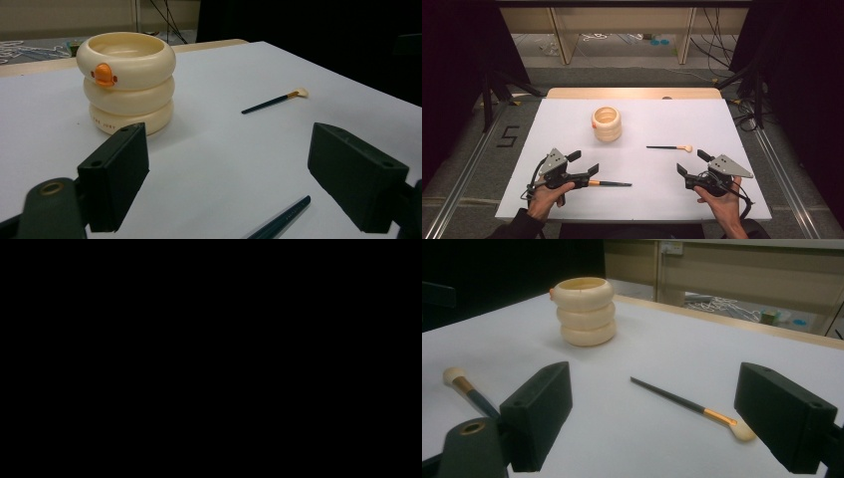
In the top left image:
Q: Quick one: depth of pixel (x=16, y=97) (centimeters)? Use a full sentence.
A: From the lens, pixel (x=16, y=97) is about 28.5 cm away.
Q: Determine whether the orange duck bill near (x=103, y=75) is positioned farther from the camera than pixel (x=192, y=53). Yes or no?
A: no
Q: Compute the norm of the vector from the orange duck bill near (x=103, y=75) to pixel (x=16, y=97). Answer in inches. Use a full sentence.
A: The 3D distance between the orange duck bill near (x=103, y=75) and pixel (x=16, y=97) comes to 7.1 in.
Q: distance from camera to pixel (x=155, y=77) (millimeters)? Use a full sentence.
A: The range from the camera to pixel (x=155, y=77) is 221 mm.
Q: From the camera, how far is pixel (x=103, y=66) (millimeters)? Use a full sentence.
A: From the lens, pixel (x=103, y=66) is about 198 mm away.
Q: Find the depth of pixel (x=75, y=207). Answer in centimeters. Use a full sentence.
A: Pixel (x=75, y=207) is at a depth of 5.1 cm.
